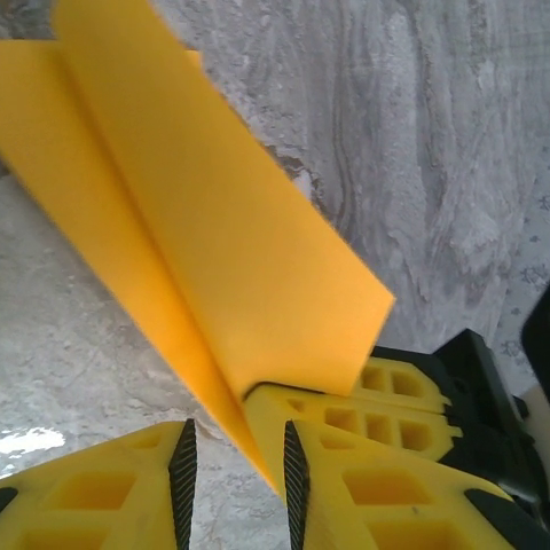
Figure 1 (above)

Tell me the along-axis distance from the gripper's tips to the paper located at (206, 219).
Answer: 1.5 inches
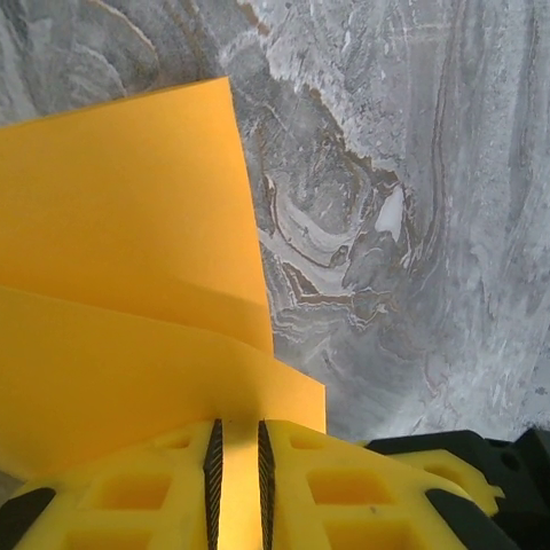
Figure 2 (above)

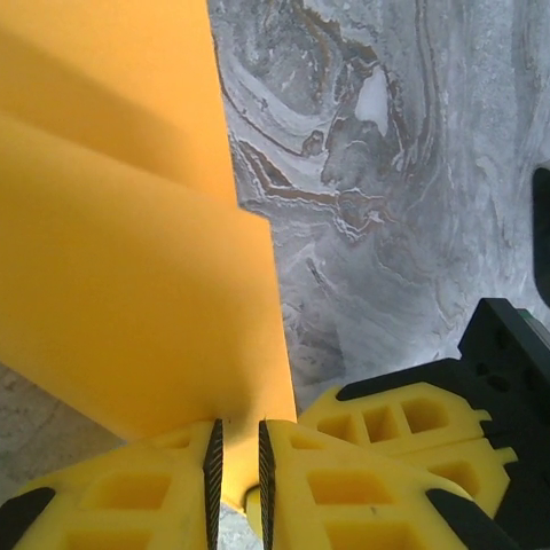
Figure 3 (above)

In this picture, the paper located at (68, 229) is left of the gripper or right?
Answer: Left
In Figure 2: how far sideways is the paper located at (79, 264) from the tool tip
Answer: Left 1.0 inches
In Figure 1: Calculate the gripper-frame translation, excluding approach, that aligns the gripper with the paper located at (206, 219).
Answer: Left 0.3 inches and up 1.4 inches
